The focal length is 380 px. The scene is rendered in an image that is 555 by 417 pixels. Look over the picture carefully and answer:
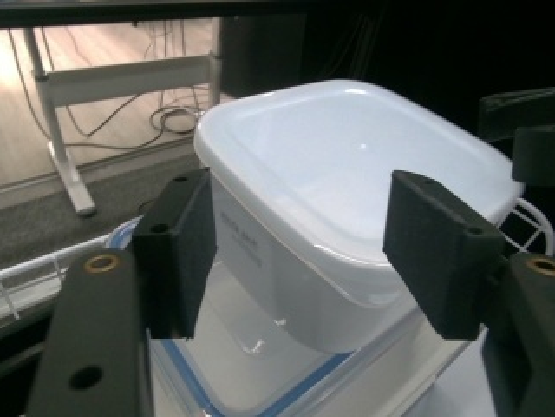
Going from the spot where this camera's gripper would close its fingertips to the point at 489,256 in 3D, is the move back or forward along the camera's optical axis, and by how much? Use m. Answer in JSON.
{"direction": "back", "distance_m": 0.034}

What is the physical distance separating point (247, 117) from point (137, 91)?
1561 millimetres

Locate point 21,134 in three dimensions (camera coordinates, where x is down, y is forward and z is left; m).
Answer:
(-0.333, 1.684, 1.156)

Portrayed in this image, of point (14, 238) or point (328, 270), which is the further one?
point (14, 238)

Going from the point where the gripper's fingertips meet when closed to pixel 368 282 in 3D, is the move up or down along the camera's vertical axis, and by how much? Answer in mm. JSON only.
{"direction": "down", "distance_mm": 22}

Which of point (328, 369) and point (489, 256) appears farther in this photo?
point (328, 369)

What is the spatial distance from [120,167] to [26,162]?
36.9cm

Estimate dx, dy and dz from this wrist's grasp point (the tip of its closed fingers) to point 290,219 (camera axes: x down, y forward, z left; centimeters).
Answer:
(0.2, 2.5, 0.5)

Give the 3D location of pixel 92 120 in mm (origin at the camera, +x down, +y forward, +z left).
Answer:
(-434, 1854, 915)

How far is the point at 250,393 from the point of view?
0.469 ft

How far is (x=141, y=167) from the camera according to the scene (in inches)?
65.47

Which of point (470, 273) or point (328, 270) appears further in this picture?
point (328, 270)

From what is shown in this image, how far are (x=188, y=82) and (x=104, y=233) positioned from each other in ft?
2.509

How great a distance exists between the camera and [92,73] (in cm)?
142.3

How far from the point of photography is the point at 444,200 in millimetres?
90

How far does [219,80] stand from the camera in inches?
68.48

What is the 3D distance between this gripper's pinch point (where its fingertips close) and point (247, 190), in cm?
4.3

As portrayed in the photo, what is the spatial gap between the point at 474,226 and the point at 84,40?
2.523 meters

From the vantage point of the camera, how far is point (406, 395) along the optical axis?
0.221 m

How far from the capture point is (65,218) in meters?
1.366

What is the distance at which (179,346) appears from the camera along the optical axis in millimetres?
153

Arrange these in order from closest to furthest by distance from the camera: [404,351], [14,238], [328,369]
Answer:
1. [328,369]
2. [404,351]
3. [14,238]

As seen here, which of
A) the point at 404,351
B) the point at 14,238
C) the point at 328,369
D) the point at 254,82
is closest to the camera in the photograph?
the point at 328,369

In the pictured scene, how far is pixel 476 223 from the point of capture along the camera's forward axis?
8.0cm

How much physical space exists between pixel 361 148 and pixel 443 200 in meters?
0.099

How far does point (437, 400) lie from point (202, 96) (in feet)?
6.715

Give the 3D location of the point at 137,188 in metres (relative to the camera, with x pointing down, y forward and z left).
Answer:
(-0.083, 1.559, 0.580)
